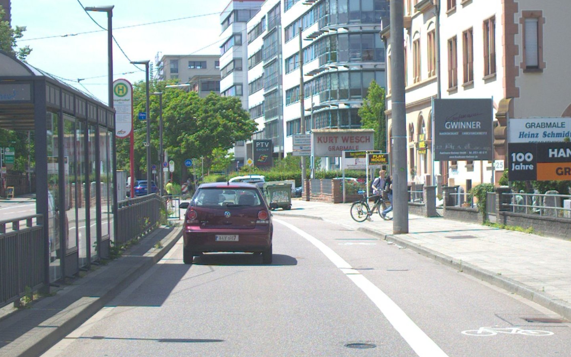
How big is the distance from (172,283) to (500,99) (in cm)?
3274

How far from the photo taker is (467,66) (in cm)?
5791

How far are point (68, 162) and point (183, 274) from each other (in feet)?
17.1

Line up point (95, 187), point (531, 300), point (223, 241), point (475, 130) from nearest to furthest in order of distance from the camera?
point (531, 300) < point (95, 187) < point (223, 241) < point (475, 130)

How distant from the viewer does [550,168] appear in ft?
117

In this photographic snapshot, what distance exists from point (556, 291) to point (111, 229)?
7613 mm

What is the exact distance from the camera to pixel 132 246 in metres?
23.4

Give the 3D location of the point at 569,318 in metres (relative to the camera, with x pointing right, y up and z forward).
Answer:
(3.22, -1.58, 15.44)

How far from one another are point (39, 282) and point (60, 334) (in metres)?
2.40

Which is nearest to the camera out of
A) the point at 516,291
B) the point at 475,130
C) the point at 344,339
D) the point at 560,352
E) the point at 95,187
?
the point at 560,352

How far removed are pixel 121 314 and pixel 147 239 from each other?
13078 millimetres

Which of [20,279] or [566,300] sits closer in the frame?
[20,279]

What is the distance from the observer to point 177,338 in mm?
13431

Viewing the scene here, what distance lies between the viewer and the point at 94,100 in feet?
65.4

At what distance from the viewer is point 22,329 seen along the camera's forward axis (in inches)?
519

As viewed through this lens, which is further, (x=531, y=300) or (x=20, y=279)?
(x=531, y=300)

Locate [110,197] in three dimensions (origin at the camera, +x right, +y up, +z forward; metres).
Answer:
(-2.80, -0.30, 21.91)

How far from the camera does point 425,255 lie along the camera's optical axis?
27983 millimetres

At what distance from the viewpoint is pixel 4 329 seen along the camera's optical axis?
43.5 feet

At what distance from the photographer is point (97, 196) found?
67.0 feet

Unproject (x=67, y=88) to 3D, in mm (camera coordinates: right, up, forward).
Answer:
(-2729, 1122, 17169)

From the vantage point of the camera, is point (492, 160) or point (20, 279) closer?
point (20, 279)

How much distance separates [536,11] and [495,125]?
4286mm
